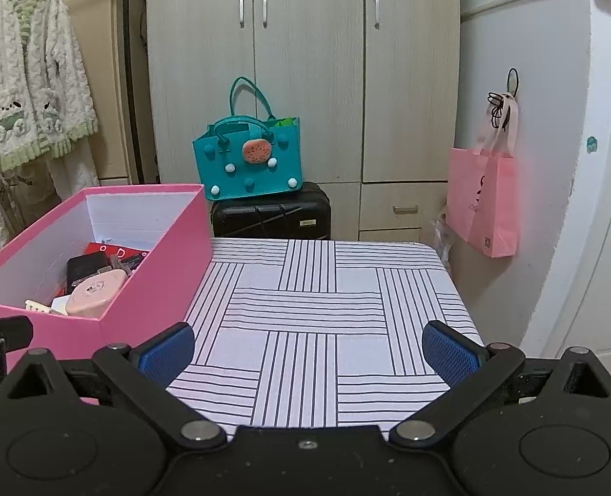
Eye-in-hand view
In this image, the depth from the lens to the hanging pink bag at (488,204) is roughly 0.879 metres.
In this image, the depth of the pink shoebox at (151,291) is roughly 0.314 metres.
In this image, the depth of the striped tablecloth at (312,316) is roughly 0.410 metres.
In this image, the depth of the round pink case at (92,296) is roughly 0.327 metres.
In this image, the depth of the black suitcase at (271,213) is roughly 1.052 metres.
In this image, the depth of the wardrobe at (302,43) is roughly 1.032 metres.
